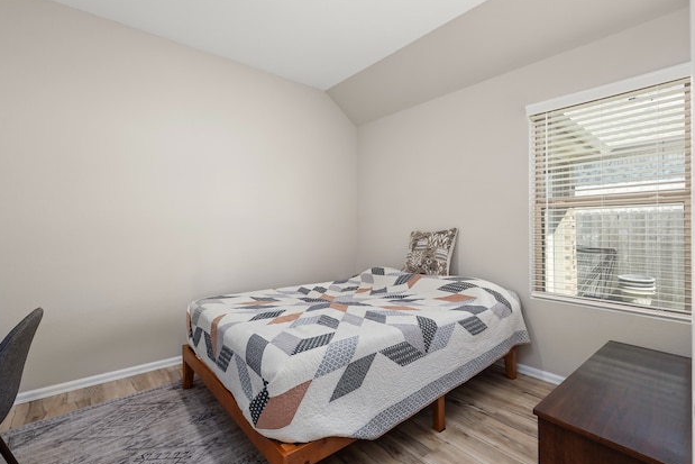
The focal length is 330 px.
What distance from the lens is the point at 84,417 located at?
79.8 inches

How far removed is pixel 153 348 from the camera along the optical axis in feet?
8.99

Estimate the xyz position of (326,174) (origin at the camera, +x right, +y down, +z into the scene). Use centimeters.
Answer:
(-25, -67, 387)

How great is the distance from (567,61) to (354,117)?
223cm

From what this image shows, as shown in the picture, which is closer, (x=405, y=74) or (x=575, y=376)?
(x=575, y=376)

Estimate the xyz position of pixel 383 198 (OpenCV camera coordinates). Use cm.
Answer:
(41, -39, 381)

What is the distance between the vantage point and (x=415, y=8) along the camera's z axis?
2401mm

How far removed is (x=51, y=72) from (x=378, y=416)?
10.1ft

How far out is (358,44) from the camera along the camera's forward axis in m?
2.87

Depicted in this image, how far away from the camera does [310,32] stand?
270 centimetres

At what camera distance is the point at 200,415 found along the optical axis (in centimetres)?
204

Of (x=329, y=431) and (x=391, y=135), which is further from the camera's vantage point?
(x=391, y=135)

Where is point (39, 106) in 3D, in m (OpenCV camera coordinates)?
(-2.12, -0.87, 2.29)

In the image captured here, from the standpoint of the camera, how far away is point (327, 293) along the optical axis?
2688mm

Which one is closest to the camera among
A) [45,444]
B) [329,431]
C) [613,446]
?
[613,446]

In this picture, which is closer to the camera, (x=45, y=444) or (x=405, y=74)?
(x=45, y=444)

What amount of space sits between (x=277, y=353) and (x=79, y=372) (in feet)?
6.59

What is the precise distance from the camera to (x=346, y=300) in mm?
2420

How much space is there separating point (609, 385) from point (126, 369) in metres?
3.15

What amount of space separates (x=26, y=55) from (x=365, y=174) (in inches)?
120

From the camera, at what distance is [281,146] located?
350cm

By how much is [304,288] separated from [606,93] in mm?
2587

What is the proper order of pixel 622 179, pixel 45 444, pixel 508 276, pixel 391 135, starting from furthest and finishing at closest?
1. pixel 391 135
2. pixel 508 276
3. pixel 622 179
4. pixel 45 444
